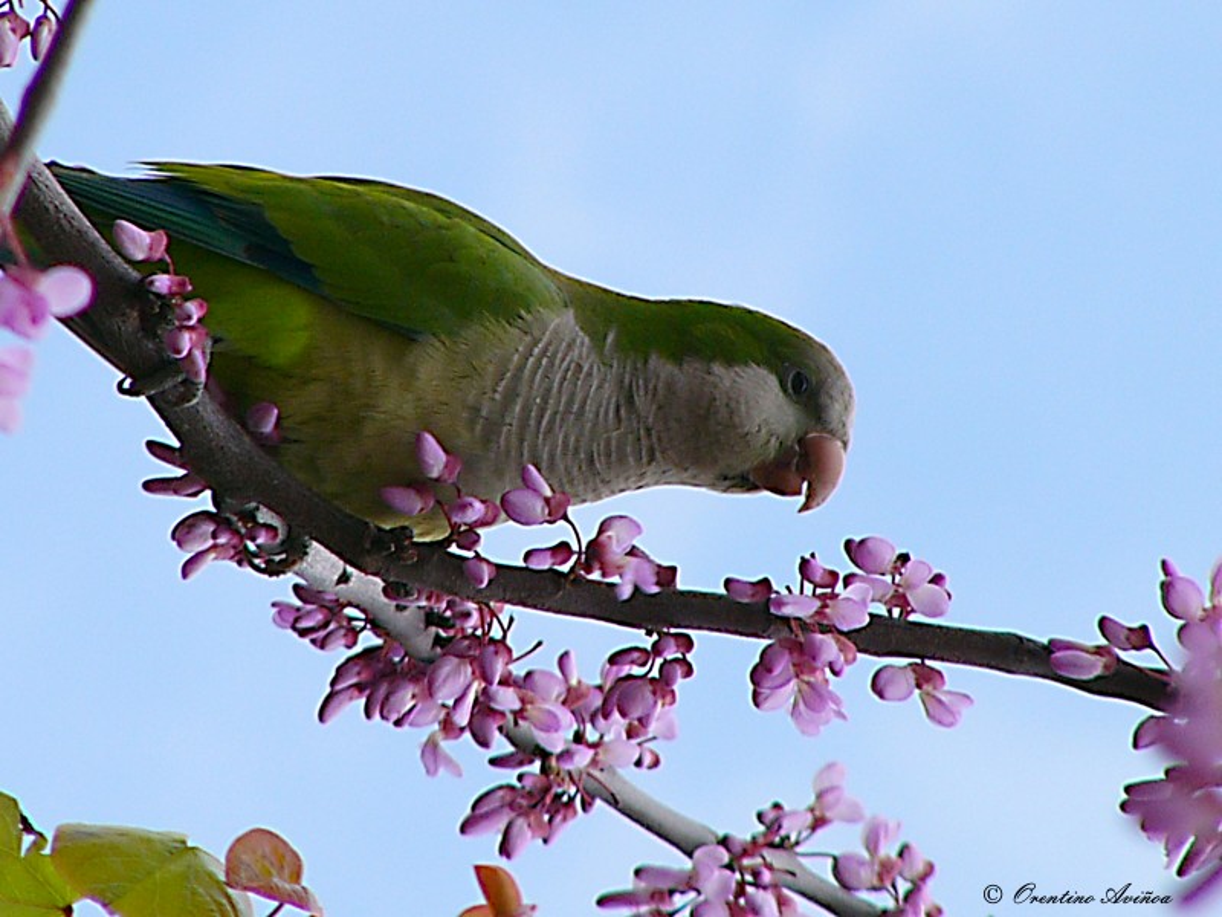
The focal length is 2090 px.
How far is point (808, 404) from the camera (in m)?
0.58
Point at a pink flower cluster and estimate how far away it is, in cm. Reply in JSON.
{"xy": [503, 703], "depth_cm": 47.7}
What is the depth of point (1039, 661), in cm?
41.7
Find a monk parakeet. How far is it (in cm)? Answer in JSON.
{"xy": [475, 346], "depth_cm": 53.9}
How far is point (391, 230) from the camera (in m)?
0.55
